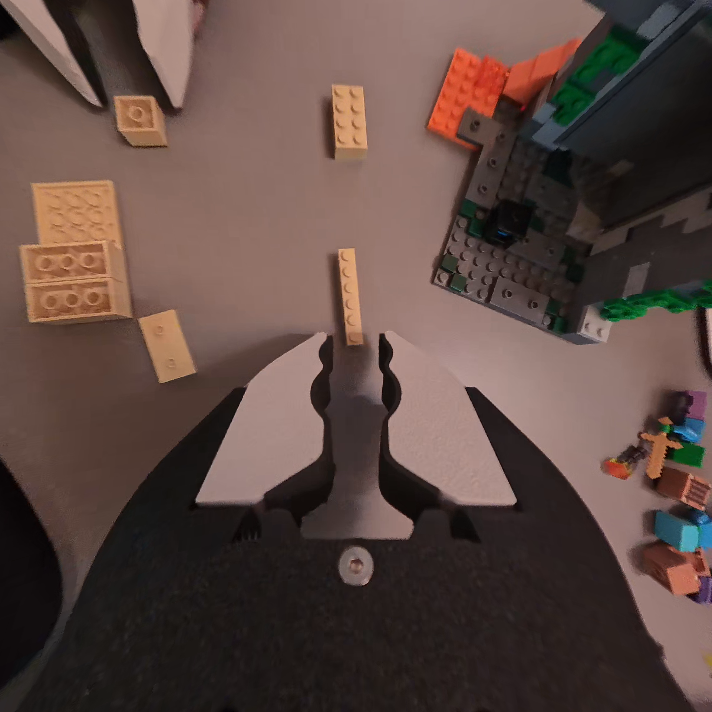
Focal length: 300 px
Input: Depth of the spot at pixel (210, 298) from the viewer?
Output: about 14.9 centimetres
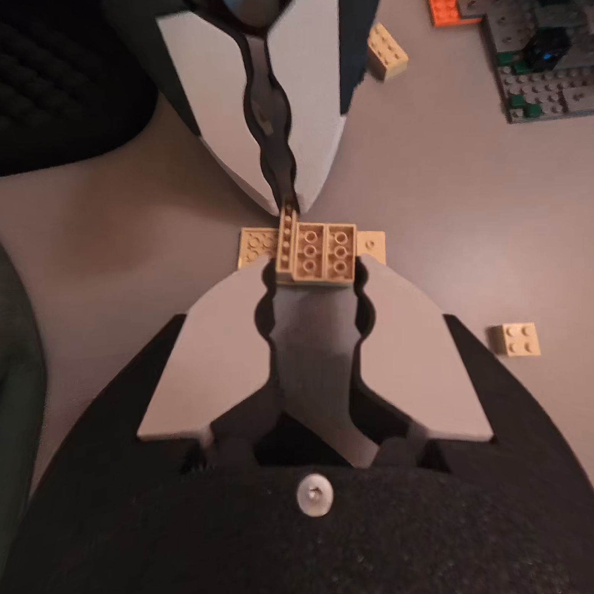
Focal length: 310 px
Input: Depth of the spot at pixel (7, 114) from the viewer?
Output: about 18.6 centimetres
